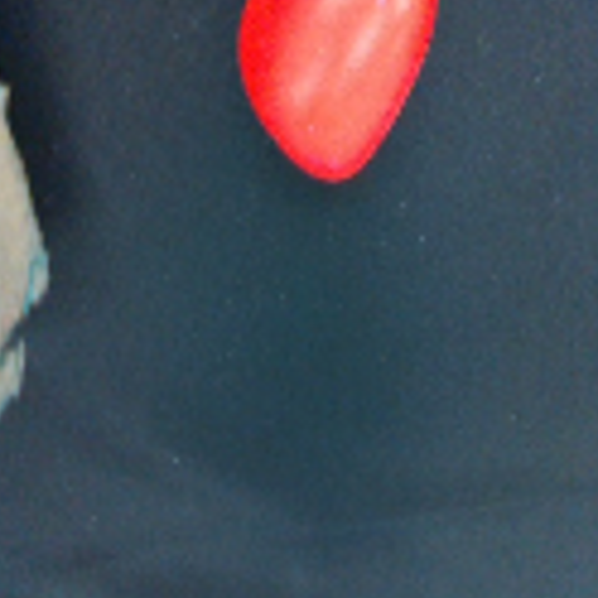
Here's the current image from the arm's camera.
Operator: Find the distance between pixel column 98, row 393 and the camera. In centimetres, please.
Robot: 23.4 centimeters
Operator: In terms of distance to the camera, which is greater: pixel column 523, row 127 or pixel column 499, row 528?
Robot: Pixel column 499, row 528
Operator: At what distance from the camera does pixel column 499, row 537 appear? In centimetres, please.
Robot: 26.3 centimeters
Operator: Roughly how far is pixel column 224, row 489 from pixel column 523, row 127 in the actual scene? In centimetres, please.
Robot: 16.0 centimeters
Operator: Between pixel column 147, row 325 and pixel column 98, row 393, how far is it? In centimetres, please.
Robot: 3.2 centimeters
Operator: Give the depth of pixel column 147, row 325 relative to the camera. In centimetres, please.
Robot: 22.3 centimeters
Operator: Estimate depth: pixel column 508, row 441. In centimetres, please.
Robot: 24.2 centimeters
